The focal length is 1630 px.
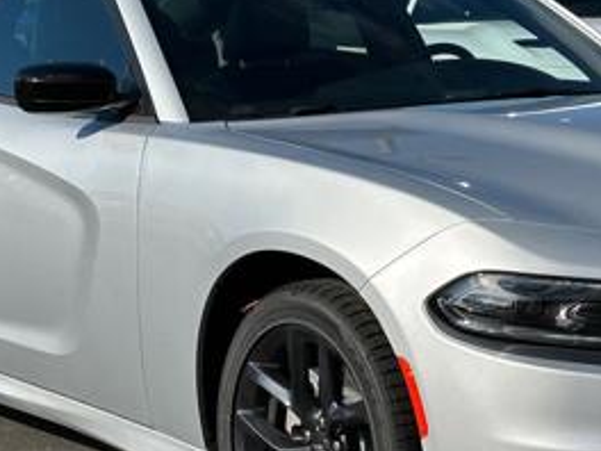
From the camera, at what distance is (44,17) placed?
486 cm

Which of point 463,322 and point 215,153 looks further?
point 215,153

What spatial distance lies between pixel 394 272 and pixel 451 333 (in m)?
0.20

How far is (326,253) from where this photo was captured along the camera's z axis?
356cm

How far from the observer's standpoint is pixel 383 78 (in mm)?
4458

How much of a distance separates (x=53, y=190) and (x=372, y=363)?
134cm

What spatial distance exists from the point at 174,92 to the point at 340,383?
3.36 feet

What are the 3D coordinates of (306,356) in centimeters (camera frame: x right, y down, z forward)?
(1, 30, 370)

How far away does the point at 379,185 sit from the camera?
3.52 metres

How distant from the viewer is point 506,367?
321 centimetres

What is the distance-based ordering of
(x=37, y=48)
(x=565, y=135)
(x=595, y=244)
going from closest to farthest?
(x=595, y=244), (x=565, y=135), (x=37, y=48)

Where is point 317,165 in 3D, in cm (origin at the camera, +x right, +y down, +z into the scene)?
(4, -14, 370)

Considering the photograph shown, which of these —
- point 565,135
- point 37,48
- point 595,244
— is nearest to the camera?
point 595,244

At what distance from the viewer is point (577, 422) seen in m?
3.19

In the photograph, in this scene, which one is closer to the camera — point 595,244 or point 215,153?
point 595,244

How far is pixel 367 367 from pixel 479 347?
309 mm

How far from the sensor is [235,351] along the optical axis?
3.85 metres

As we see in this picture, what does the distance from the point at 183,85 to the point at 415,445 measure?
134 centimetres

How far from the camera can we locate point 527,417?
320 centimetres

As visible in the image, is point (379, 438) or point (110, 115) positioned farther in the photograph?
point (110, 115)

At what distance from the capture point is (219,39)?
447cm

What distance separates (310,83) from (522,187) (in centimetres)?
106

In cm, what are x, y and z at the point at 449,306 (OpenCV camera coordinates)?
(30, 16, 330)
